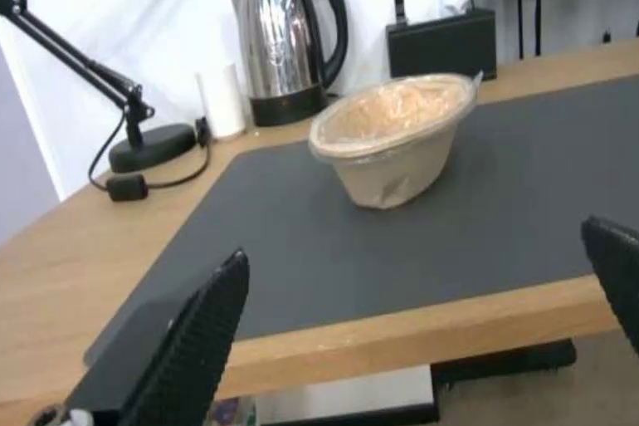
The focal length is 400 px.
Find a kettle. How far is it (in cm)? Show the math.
Location: (289, 75)
Edges: (239, 40), (346, 24)
Size in the image = sqrt((346 - 239)^2 + (40 - 24)^2) = 108 px
Real size: about 19.9 cm
Depth = focal length * real size / size in the image = 400 * 19.9 / 108 = 73.7 cm
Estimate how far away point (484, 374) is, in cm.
132.9
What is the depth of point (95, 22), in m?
0.844
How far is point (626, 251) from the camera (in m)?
0.101
